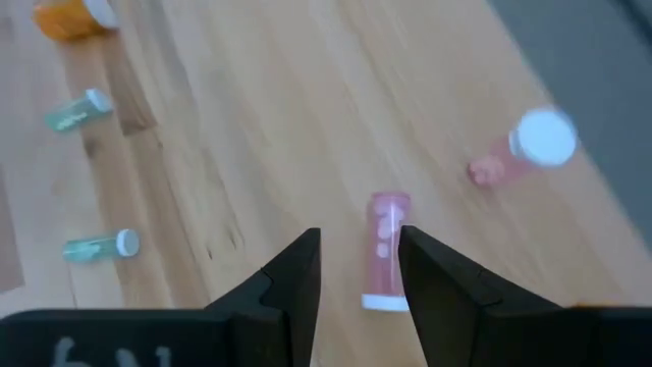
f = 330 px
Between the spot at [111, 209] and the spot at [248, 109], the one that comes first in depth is the spot at [248, 109].
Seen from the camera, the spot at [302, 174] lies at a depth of 206 mm.
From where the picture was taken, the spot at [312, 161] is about 208 mm away.
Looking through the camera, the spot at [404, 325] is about 187 mm away.
